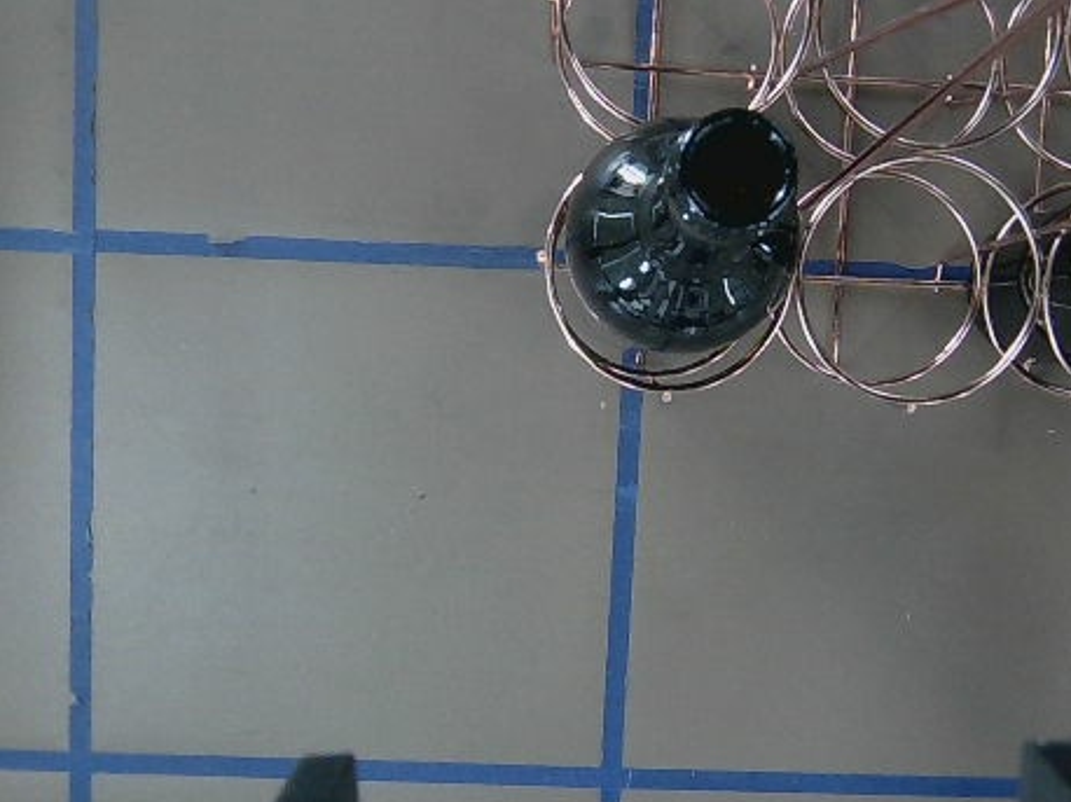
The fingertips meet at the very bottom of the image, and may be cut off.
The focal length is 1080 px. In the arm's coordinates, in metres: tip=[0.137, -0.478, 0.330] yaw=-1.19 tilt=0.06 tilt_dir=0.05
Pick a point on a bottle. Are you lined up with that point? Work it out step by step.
Bottle: pixel (681, 220)
Going straight down, the gripper lands at: (616, 474)
Gap right in the image ≈ 0.009 m
Gap up in the image ≈ 0.089 m
Image right, in the arm's axes = (cos(yaw), sin(yaw)) = (cos(-1.19), sin(-1.19)) = (0.372, -0.928)
Image up, in the arm's axes = (-sin(yaw), cos(yaw)) = (0.928, 0.372)
Move = gap right × image right + gap up × image up = 0.009 × (0.372, -0.928) + 0.089 × (0.928, 0.372) = (0.086, 0.025) m
New position = tip + move = (0.137, -0.478) + (0.086, 0.025) = (0.223, -0.453) m
Length of the move = √(0.086² + 0.025²) = 0.090 m
Lined up (within 0.02 m)? 0.090 ≥ 0.02, so no
